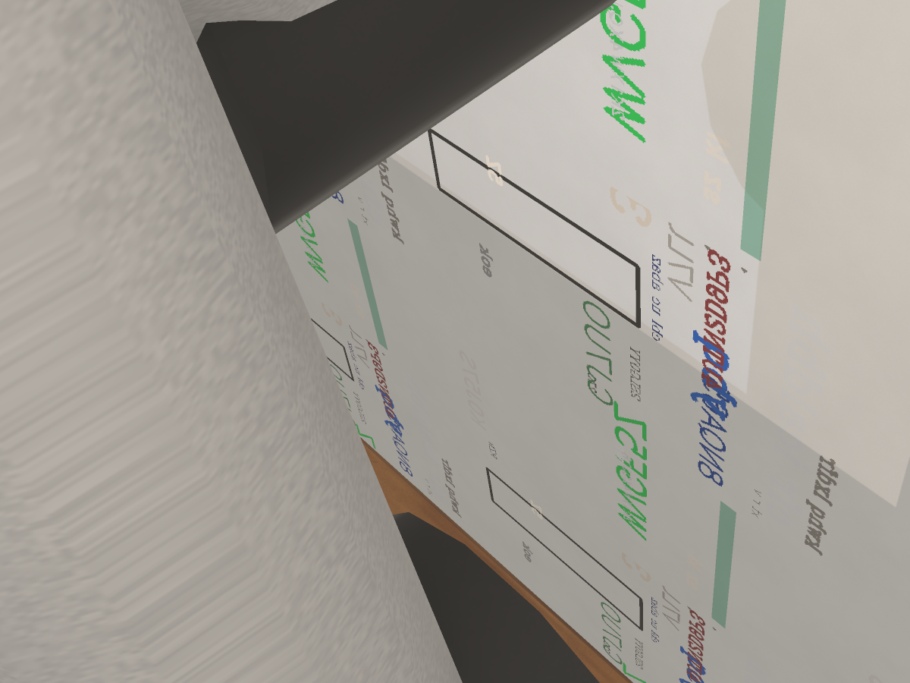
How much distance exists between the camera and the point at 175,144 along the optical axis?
123 millimetres

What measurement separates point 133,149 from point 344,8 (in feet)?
0.267

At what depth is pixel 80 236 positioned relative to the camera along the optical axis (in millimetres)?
114

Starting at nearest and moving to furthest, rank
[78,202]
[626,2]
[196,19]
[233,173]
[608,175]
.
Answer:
[78,202], [233,173], [196,19], [626,2], [608,175]

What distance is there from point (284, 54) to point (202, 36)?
12mm

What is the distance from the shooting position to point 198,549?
0.139m

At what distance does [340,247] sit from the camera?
3.098ft

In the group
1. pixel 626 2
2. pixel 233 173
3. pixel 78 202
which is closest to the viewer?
pixel 78 202

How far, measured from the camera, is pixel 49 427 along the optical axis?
0.121 metres

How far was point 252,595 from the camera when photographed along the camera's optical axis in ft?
0.483

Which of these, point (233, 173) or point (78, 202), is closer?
point (78, 202)

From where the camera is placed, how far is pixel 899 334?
511mm

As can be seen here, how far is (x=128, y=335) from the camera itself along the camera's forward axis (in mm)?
122

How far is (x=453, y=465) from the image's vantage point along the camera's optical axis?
104.0 centimetres

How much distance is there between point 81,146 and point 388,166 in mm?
688

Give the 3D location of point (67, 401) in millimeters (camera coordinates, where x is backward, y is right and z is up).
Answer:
(-121, -37, -6)

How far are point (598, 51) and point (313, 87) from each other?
38.2 centimetres

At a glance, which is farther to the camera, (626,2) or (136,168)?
(626,2)

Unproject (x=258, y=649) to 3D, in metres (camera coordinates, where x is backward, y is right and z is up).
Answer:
(-0.152, -0.024, -0.037)

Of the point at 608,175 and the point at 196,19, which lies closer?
the point at 196,19

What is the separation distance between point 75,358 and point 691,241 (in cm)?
49.0

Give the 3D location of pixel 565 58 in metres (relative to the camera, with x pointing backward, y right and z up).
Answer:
(-0.577, 0.050, 0.129)
